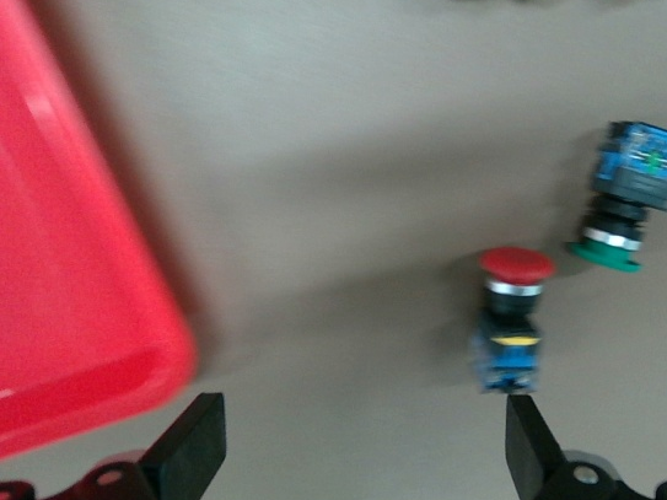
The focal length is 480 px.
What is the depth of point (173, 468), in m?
0.12
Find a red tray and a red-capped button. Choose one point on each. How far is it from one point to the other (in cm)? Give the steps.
Red tray: pixel (96, 348), depth ≈ 27.0 cm
Red-capped button: pixel (522, 267), depth ≈ 25.5 cm
Difference across the image ≈ 24.4 cm
Depth difference = 27.0 − 25.5 = 1.5 cm
Distance = √(difference across the image² + depth difference²) = √(24.4² + 1.5²) = 24.4 cm
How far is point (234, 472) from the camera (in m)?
0.30
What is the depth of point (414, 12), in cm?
24.2
